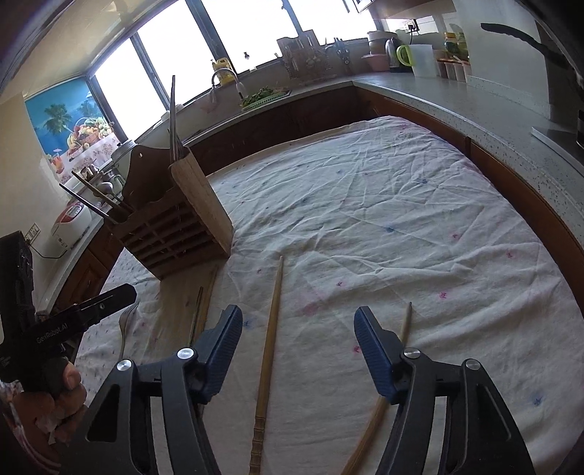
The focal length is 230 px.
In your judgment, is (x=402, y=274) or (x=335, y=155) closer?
(x=402, y=274)

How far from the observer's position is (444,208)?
0.210 metres

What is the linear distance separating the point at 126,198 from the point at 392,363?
0.373m

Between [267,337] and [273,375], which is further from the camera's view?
[267,337]

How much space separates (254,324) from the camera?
20.2 centimetres

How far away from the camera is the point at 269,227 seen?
11.66 inches

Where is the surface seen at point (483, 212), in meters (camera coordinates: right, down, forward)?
(0.206, -0.043, 0.182)

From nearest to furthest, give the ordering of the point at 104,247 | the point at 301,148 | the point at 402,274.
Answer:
the point at 402,274
the point at 301,148
the point at 104,247

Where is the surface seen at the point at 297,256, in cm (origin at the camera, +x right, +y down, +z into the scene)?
(0.1, 0.6, 24.3)

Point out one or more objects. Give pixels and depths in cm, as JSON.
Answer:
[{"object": "wooden chopstick", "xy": [268, 351], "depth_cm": 17.7}]

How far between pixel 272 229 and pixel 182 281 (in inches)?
5.78

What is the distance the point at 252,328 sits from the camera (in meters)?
0.199

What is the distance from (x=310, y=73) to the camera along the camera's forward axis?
3.752ft

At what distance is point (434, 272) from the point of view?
16.8 centimetres

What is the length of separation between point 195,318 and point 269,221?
159 millimetres

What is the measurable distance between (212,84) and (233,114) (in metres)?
0.303

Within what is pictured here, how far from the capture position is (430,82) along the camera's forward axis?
516 mm

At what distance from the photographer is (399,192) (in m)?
0.254
